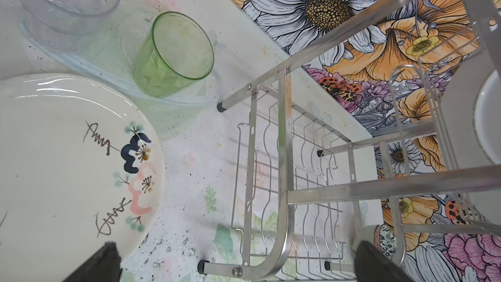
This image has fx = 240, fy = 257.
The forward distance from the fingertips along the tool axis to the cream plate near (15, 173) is 5 in.
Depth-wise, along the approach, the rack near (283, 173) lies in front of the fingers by 6 in.
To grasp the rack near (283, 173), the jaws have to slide right.
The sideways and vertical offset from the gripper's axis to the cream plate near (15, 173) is 8 in left and 2 in down.
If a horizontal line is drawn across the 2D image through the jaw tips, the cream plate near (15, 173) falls above it.
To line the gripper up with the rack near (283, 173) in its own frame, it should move 2 in right and 3 in down.
